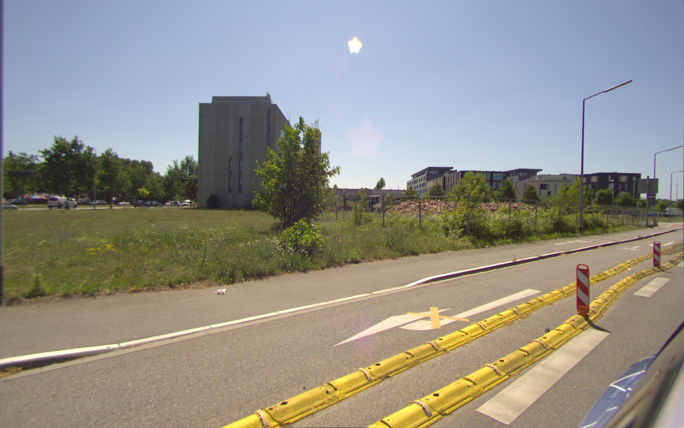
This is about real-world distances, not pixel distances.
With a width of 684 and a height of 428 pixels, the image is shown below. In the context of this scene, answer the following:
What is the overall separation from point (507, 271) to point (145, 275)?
8.14m

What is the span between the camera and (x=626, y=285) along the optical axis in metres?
7.05

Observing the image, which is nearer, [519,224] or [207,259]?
[207,259]

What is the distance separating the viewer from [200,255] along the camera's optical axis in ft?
25.8

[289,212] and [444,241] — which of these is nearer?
[444,241]

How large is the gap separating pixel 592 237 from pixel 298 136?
17099 millimetres

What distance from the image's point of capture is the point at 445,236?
45.8ft

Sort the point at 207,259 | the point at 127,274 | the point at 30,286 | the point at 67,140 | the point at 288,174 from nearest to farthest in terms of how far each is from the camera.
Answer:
the point at 30,286 < the point at 127,274 < the point at 207,259 < the point at 288,174 < the point at 67,140

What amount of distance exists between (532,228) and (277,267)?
15.5 m

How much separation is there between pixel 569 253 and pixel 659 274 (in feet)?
14.1

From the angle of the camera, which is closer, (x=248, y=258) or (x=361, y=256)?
(x=248, y=258)

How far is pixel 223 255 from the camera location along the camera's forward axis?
8.42 meters

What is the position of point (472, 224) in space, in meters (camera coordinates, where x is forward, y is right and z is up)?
(14.37, 5.50, -0.56)

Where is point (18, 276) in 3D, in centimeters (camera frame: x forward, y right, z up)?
(612, -553, -111)

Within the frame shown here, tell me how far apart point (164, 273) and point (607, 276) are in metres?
9.78

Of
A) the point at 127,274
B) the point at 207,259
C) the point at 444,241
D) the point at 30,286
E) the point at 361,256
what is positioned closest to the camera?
the point at 30,286

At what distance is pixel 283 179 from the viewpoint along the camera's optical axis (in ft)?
56.6

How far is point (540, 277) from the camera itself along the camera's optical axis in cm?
804

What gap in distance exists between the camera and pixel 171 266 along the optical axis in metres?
7.32

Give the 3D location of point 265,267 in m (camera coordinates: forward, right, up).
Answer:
(7.45, -1.51, -1.17)

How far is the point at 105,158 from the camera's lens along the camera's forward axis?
197 ft

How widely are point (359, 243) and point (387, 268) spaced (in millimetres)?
2013

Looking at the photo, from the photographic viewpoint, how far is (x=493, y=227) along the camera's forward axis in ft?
51.4
